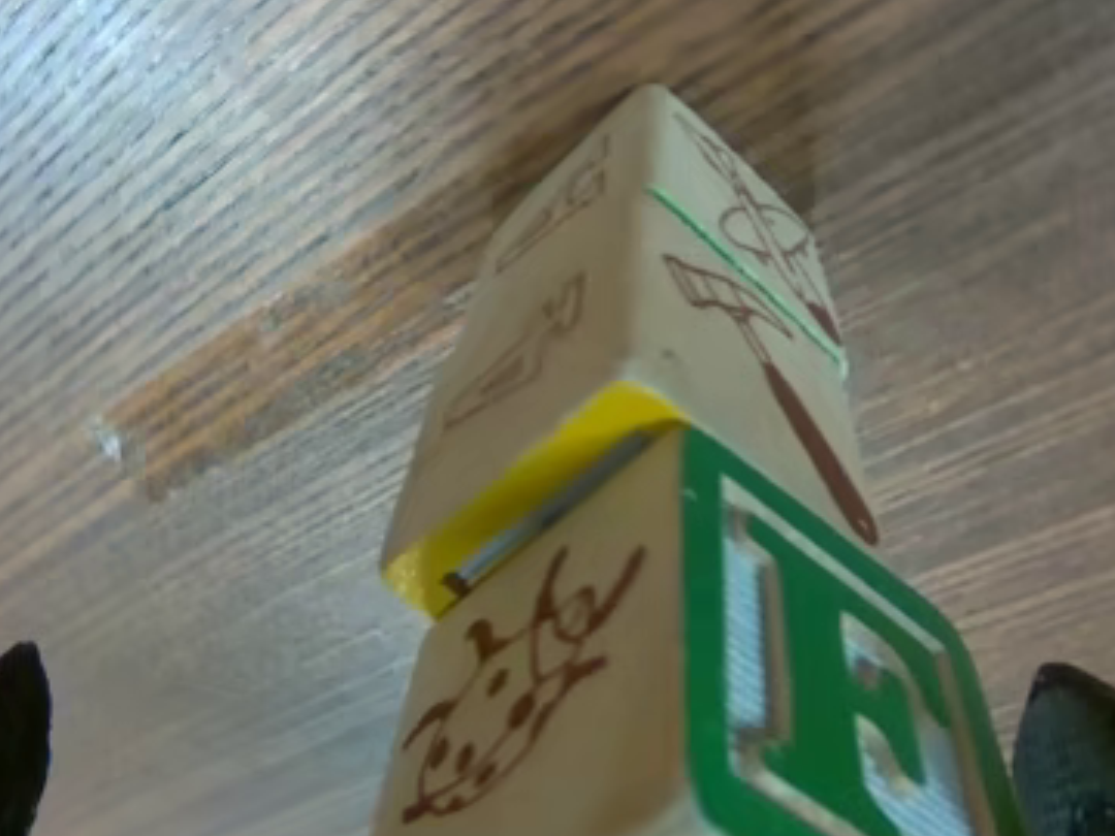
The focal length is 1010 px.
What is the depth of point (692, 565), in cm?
6.0
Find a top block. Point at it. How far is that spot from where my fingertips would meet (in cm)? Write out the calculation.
Where the fingertips would meet: at (529, 711), depth ≈ 9.5 cm
Top block: at (648, 314), depth ≈ 7.6 cm
Forward = object depth - fingertip depth = 7.6 - 9.5 = -1.9 cm
Right of the fingertips ≈ 0.9 cm
Down from the fingertips ≈ -3.7 cm
Distance = √(forward² + right² + down²) = √((-1.9)² + 0.9² + (-3.7)²) = 4.3 cm
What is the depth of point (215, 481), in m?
0.162
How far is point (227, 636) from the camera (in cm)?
18.3
